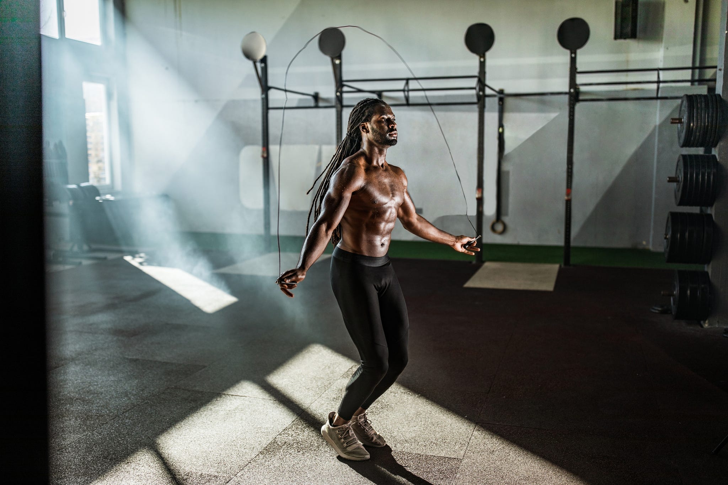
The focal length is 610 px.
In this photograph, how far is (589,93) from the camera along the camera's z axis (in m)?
8.41

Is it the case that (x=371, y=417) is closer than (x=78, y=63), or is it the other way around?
(x=371, y=417)

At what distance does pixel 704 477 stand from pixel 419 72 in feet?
24.8

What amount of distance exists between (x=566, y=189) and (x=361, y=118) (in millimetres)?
5205

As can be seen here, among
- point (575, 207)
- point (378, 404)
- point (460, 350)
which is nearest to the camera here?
point (378, 404)

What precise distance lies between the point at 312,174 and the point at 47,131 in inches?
152

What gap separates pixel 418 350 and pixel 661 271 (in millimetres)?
3975

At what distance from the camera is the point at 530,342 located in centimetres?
432

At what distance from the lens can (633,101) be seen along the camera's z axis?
827 centimetres

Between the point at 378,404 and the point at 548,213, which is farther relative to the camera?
the point at 548,213

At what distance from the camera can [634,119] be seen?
832 cm

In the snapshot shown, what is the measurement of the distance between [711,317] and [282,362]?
3.22 m

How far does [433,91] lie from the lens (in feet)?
29.8

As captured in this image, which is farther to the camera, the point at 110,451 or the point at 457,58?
the point at 457,58

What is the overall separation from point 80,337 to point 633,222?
715 cm

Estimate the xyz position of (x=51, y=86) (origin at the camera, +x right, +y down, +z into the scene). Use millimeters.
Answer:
(-4459, -2218, 8633)

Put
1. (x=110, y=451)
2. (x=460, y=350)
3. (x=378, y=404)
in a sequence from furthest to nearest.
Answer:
(x=460, y=350)
(x=378, y=404)
(x=110, y=451)

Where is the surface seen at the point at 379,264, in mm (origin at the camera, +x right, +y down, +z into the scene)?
(62, 90, 2469)

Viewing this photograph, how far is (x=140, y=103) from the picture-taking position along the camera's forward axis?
10.5m

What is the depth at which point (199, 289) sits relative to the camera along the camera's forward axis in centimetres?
621

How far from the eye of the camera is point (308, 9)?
9430 millimetres

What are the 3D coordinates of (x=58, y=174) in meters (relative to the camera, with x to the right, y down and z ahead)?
(-4.26, -0.95, 8.45)

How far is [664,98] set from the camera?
6.96 meters
